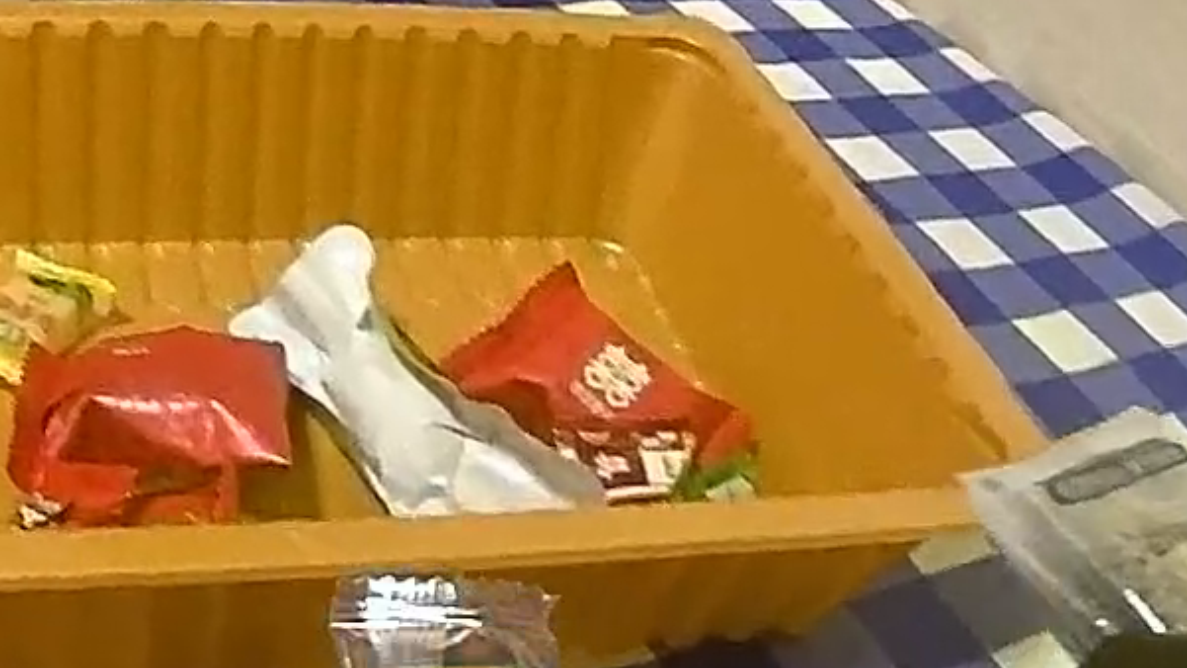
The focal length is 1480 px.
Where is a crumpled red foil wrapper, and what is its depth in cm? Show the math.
Pixel: (141, 425)
Endpoints: (13, 434), (287, 420)
Apparent size = √((287 - 13)² + (434 - 420)²) = 274 px
Physical size ≈ 6.3 cm
Distance = focal length × physical size / apparent size = 1480 × 6.3 / 274 = 34.0 cm
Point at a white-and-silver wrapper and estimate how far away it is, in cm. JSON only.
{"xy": [378, 396], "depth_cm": 34.5}
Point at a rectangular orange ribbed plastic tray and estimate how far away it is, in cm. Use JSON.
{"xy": [180, 80], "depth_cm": 39.9}
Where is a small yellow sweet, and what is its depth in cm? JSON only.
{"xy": [22, 317], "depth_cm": 36.0}
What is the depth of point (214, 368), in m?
0.335
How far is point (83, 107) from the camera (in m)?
0.394
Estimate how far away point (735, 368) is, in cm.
39.9
